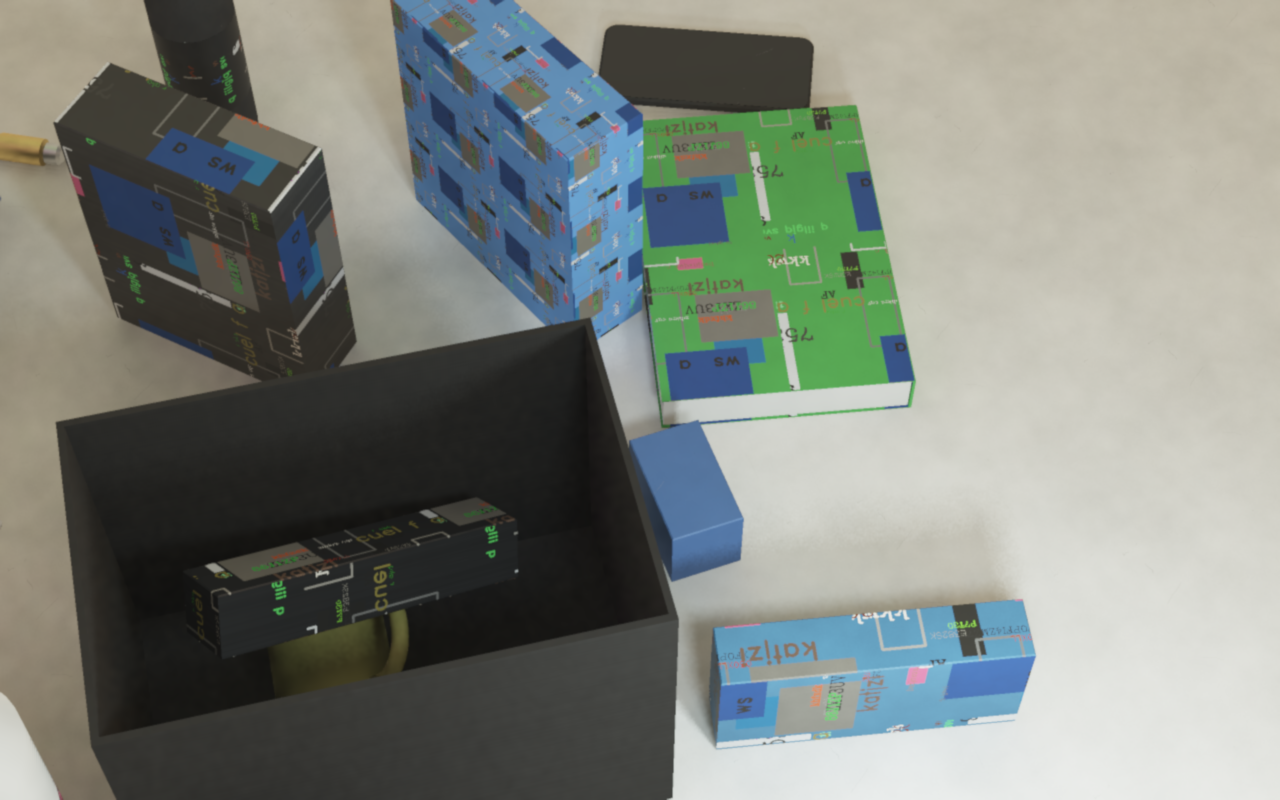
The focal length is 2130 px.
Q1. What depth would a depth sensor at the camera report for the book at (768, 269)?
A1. 1.47 metres

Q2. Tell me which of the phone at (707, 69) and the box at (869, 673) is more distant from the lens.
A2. The phone

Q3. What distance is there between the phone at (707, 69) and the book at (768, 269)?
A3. 0.21 metres

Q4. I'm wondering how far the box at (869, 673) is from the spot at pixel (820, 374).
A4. 0.25 metres

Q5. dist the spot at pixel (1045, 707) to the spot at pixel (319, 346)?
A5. 0.52 metres

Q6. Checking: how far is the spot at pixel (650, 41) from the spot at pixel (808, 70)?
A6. 0.12 metres

